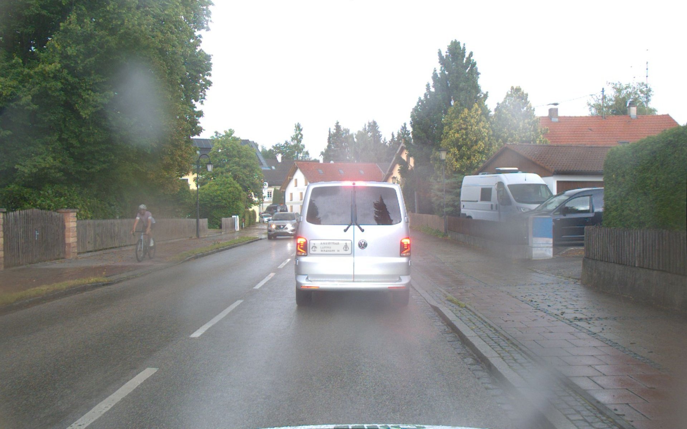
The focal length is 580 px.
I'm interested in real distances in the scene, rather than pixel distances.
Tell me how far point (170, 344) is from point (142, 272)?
9100 mm

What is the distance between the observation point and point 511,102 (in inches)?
1264

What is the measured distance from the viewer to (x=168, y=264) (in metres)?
17.5

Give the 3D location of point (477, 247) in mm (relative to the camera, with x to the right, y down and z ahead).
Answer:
(4767, 1299, 21473)

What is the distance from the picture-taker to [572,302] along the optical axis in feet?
29.3

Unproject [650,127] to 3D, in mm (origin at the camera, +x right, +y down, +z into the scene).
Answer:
(20815, -5522, 39882)

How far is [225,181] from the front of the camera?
48.7 m

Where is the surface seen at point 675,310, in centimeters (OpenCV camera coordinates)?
(454, 133, 806)

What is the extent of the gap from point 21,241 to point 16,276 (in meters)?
2.06

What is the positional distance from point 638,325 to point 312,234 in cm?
453

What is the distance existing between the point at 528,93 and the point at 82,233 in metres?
23.8

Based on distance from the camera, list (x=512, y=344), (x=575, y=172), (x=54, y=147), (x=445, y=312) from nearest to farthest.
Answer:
(x=512, y=344) → (x=445, y=312) → (x=54, y=147) → (x=575, y=172)

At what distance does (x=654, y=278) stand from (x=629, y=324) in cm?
211

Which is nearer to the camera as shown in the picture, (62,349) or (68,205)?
(62,349)

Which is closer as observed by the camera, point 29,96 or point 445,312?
point 445,312

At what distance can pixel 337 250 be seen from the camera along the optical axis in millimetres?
8657

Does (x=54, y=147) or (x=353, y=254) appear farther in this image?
(x=54, y=147)

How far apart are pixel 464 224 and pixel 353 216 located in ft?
54.2

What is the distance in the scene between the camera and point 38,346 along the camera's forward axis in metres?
6.50

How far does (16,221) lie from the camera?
14.7 metres

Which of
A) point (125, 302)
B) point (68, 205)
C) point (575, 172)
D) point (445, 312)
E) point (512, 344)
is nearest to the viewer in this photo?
point (512, 344)

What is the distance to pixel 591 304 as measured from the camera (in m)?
8.67

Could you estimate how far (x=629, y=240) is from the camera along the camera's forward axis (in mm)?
9614
